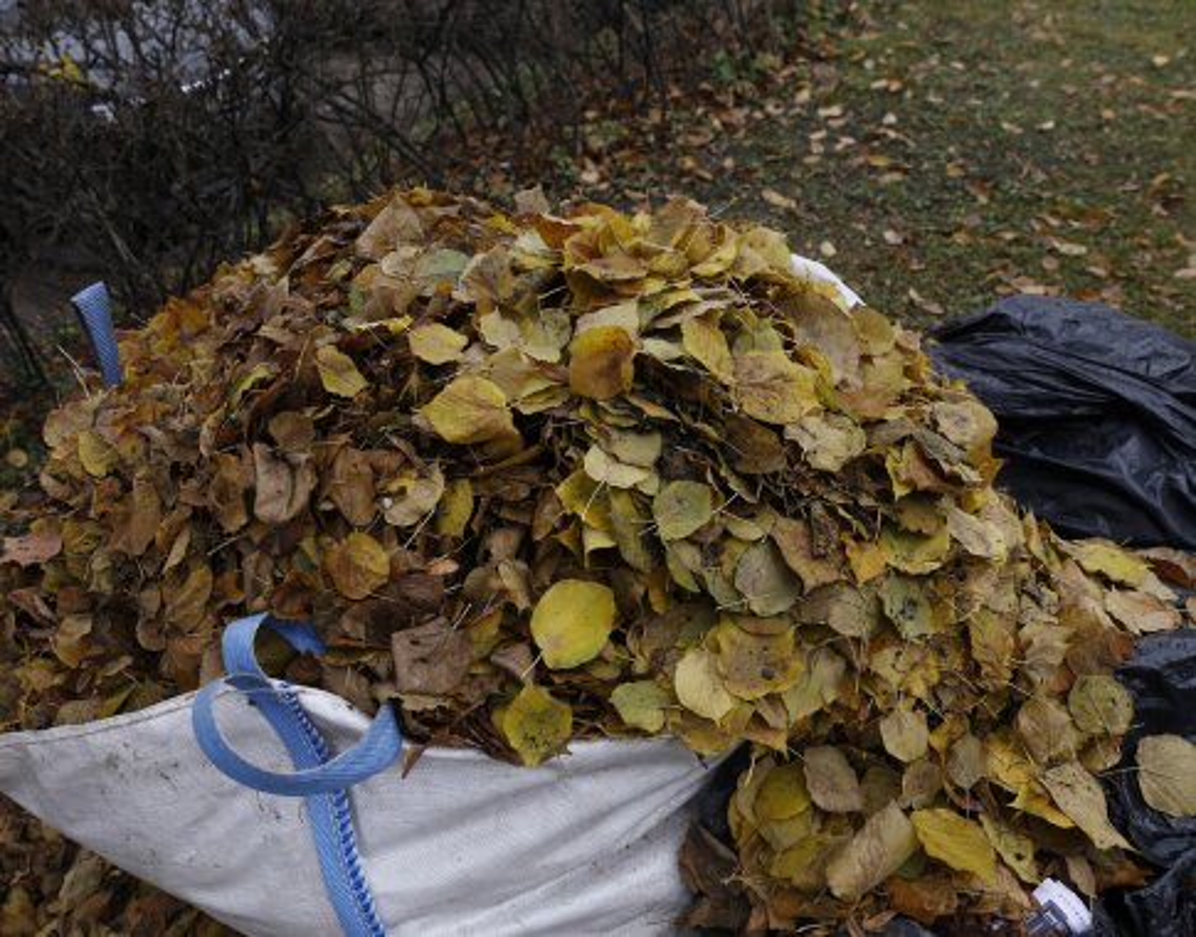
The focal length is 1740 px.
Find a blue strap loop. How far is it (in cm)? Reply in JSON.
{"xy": [282, 711], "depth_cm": 158.9}
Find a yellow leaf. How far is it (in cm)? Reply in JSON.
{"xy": [469, 413], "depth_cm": 162.5}
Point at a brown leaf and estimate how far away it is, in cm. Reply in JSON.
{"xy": [430, 659], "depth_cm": 160.2}
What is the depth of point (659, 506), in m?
1.623
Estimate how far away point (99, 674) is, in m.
1.746
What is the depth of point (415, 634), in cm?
160.8
